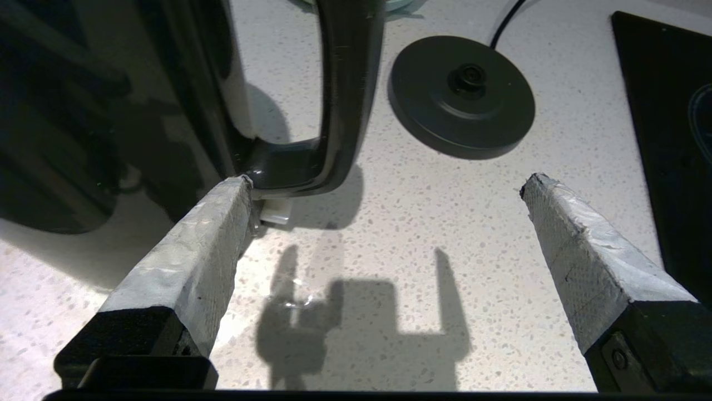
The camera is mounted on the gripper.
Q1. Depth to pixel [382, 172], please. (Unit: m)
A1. 0.300

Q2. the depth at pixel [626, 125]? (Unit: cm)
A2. 37.0

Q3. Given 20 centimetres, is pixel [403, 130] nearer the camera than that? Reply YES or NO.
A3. NO

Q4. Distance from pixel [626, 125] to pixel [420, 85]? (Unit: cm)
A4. 22.9

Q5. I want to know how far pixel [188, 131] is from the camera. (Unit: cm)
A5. 13.8

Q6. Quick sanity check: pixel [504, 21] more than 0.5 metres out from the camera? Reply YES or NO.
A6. NO

